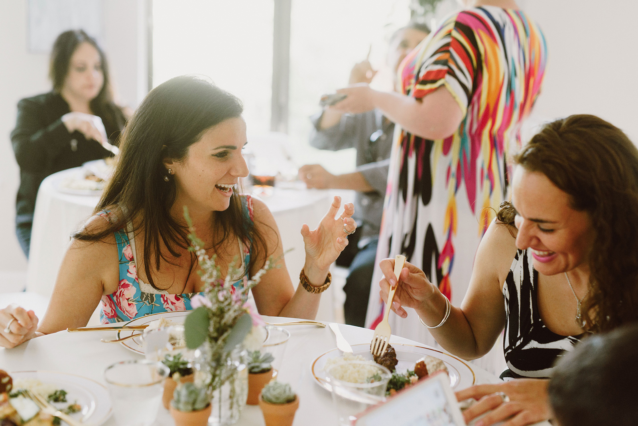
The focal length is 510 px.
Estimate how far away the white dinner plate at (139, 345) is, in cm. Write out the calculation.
Opposite edges: (135, 352), (191, 310)
Real span ≈ 15.1 cm
Span in the image = √((191 - 135)² + (352 - 310)²) = 70 px
Distance from the camera = focal length × real span / span in the image = 510 × 15.1 / 70 = 110.0 cm
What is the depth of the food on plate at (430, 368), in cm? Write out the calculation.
Opposite edges: (413, 371), (445, 364)
Real span ≈ 5.8 cm
Span in the image = √((445 - 413)² + (371 - 364)²) = 33 px
Distance from the camera = focal length × real span / span in the image = 510 × 5.8 / 33 = 89.6 cm
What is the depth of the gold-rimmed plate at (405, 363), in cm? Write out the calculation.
Opposite edges: (311, 369), (470, 368)
Real span ≈ 30.8 cm
Span in the image = √((470 - 311)² + (369 - 368)²) = 159 px
Distance from the camera = focal length × real span / span in the image = 510 × 30.8 / 159 = 98.8 cm
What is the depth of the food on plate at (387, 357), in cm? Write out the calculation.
Opposite edges: (389, 344), (392, 372)
Real span ≈ 5.4 cm
Span in the image = √((392 - 389)² + (372 - 344)²) = 28 px
Distance from the camera = focal length × real span / span in the image = 510 × 5.4 / 28 = 98.4 cm
